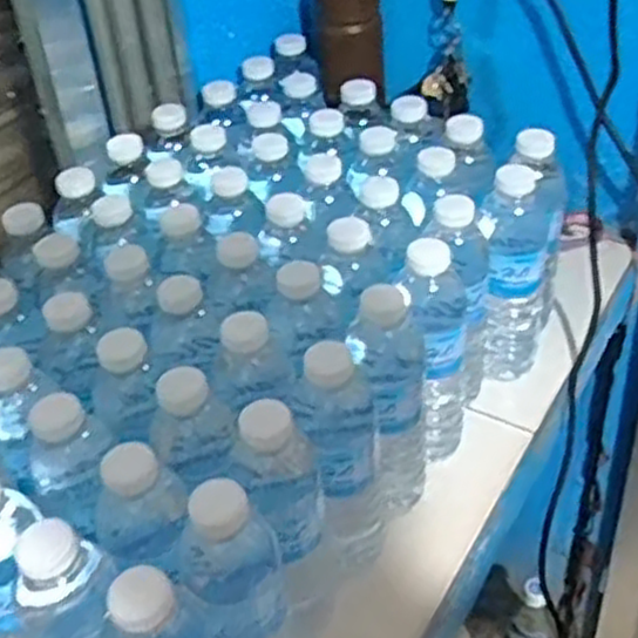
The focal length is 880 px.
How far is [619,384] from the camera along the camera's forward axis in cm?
106.9

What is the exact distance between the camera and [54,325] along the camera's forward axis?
0.607 metres

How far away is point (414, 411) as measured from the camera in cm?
64.1

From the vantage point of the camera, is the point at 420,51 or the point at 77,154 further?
the point at 420,51

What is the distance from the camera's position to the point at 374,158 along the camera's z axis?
76.8cm

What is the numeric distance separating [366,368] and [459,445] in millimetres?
170

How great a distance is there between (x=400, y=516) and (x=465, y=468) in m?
0.069

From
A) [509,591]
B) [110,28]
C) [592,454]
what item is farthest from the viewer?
[509,591]

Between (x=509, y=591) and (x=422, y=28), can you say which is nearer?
(x=422, y=28)

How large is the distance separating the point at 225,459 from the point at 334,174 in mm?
280

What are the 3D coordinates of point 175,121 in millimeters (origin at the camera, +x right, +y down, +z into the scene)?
(-138, -190, 831)

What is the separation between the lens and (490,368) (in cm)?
80.2

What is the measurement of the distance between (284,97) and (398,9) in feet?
0.562

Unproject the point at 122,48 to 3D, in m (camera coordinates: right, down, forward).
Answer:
(-0.204, -0.280, 0.892)

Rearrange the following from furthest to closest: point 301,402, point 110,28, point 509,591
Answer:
point 509,591 > point 110,28 > point 301,402

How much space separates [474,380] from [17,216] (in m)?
0.417

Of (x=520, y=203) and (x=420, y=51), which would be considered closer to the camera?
(x=520, y=203)

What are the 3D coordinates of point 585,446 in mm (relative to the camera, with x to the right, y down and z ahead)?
(359, 170, 1197)

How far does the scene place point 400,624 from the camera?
0.670 m

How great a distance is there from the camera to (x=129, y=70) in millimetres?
905

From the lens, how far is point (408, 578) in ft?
2.246

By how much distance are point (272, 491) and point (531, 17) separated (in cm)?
55.7

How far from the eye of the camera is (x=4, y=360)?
1.927 ft
